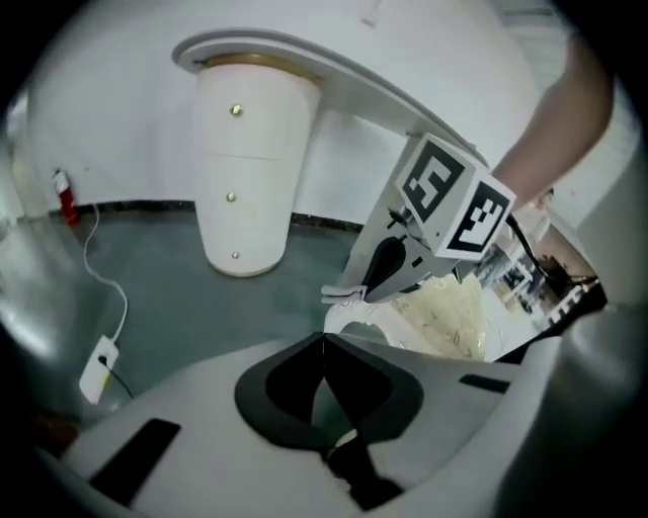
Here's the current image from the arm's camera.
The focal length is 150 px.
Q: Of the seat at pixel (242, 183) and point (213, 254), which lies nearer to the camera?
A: When the seat at pixel (242, 183) and point (213, 254) are compared by distance to the camera, the closer is the seat at pixel (242, 183).
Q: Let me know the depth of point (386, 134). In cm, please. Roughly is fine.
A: In this image, the depth of point (386, 134) is roughly 71 cm.
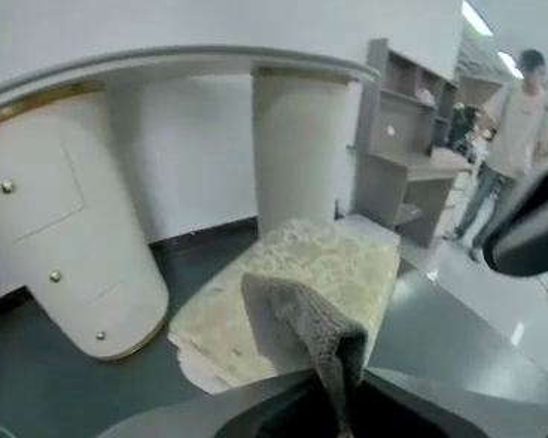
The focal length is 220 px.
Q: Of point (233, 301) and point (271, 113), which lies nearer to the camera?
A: When point (233, 301) and point (271, 113) are compared by distance to the camera, the closer is point (233, 301).
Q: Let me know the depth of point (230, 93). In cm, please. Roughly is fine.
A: In this image, the depth of point (230, 93) is roughly 94 cm.
